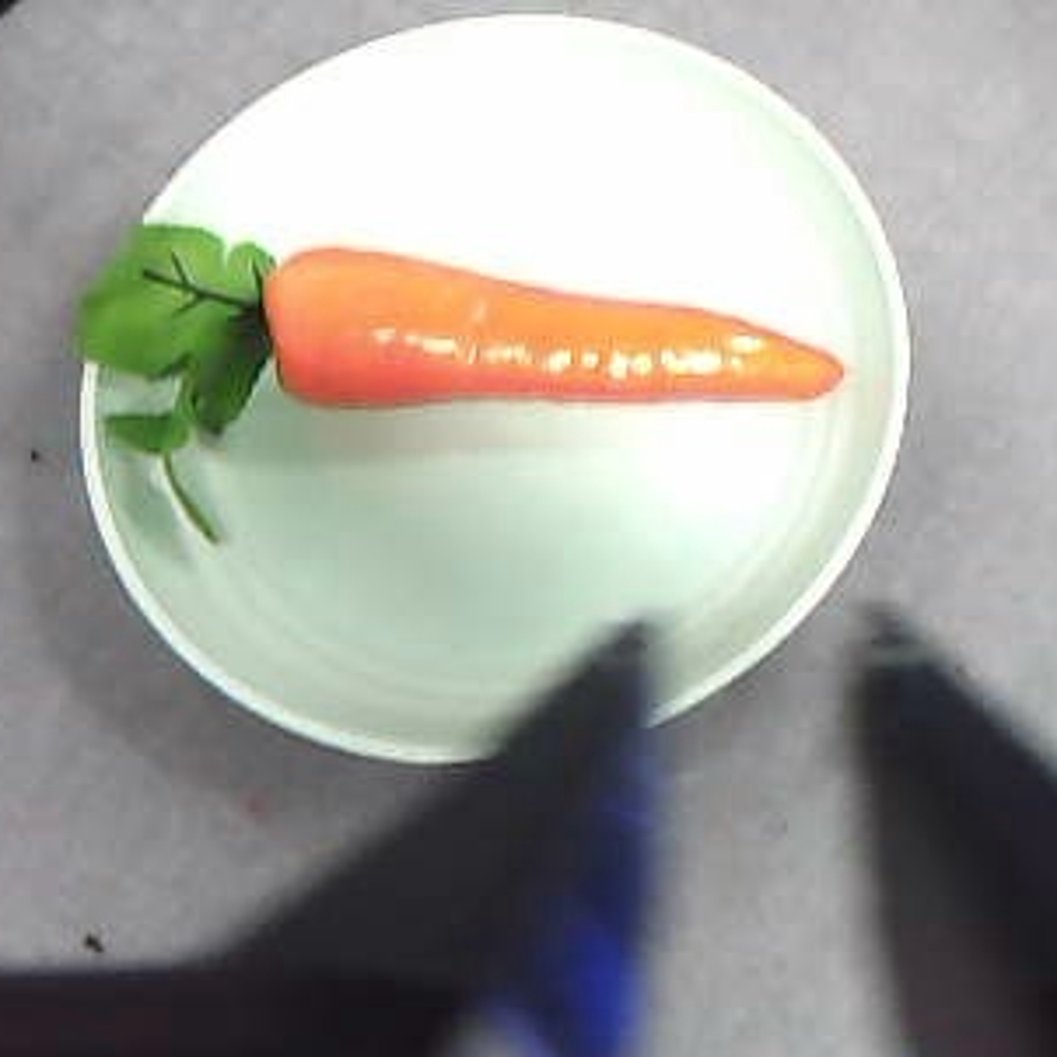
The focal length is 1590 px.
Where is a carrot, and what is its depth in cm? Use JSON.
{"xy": [369, 327], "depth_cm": 37.0}
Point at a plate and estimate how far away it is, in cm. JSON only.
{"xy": [425, 561], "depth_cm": 38.6}
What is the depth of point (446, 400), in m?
0.403
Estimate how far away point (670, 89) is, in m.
0.422
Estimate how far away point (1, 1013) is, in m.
0.055
